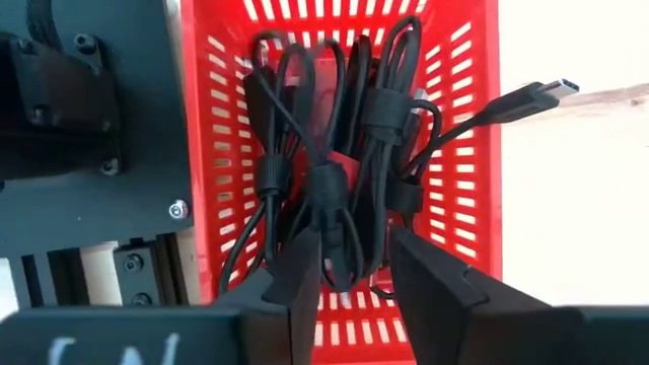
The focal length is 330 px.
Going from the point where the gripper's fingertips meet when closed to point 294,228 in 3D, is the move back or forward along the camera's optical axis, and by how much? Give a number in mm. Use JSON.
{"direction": "forward", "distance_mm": 36}

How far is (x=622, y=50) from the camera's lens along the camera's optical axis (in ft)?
0.56

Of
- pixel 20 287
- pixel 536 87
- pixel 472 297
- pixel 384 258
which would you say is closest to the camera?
pixel 472 297

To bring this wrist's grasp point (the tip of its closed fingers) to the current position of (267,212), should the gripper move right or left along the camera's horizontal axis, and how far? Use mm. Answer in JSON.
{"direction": "left", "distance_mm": 36}

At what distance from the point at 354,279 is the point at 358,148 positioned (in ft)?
0.18

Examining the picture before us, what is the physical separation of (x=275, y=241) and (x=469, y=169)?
0.282 ft

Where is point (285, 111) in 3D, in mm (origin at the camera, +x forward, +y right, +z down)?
(147, -19, -33)

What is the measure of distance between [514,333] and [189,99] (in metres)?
0.12

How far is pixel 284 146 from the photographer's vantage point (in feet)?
0.49

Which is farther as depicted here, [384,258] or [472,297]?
[384,258]

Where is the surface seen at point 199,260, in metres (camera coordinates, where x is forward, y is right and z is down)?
(0.127, -0.050, 0.029)

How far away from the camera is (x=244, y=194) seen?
0.520ft

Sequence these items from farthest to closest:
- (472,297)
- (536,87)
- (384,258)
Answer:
(384,258)
(536,87)
(472,297)

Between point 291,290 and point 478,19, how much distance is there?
11.9cm

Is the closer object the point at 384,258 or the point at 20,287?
the point at 384,258

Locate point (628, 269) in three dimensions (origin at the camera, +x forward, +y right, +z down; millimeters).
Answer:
(181, 168, 47)

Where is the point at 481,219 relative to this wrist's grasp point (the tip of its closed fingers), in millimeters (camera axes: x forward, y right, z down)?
(18, 50, -6)

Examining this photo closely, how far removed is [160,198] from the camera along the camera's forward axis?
0.16m

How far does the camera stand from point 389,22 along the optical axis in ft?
0.48

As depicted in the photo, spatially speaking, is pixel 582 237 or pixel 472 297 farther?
pixel 582 237

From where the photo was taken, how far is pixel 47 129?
4.51 inches

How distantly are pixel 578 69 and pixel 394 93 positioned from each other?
11.9 cm

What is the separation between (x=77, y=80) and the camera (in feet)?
0.44

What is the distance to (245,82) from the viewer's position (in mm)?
156

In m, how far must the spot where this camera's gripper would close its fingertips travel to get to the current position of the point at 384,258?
0.04

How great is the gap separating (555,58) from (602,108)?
0.04m

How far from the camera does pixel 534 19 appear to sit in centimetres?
17.0
